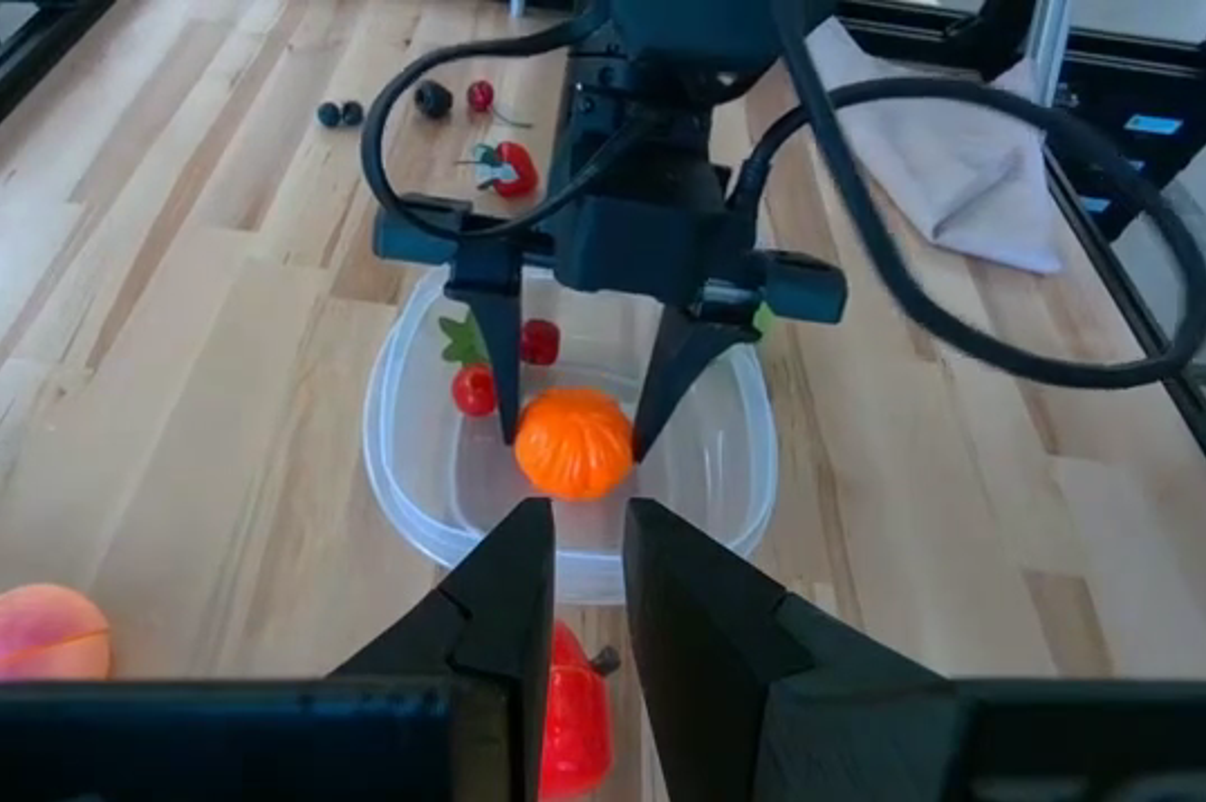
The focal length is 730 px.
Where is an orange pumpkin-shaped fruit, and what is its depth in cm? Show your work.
Position in the image: (574, 440)
Edges: (514, 444), (633, 444)
Apparent size = 633 - 514 = 119 px
Real size ~ 5.0 cm
Distance = focal length * real size / apparent size = 730 * 5.0 / 119 = 30.7 cm
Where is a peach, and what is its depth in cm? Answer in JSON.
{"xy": [14, 641], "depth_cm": 24.4}
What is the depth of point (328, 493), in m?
0.321
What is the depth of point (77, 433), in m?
0.325
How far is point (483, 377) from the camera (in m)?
0.347
